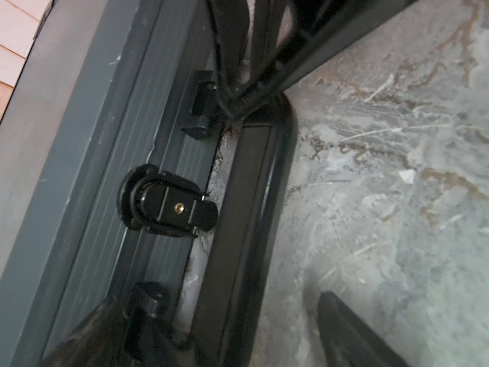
Lining up with the latch seen at x=163, y=203 — what's the left/right and up/down move for the gripper? Round it.
=> 3 cm left, 2 cm up
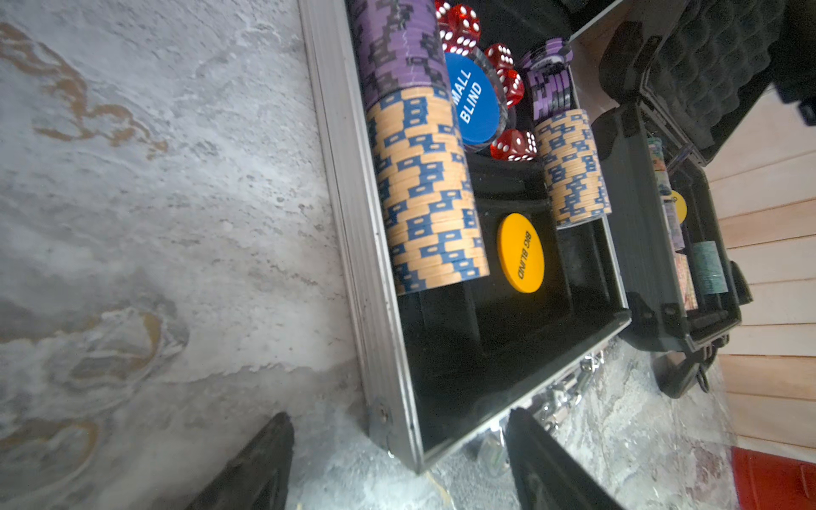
Lining up with the yellow disc marked BIG BLIND seen at x=519, y=243 — what's the left/right and up/down move for the gripper? Round it.
=> 7 cm right, 2 cm up
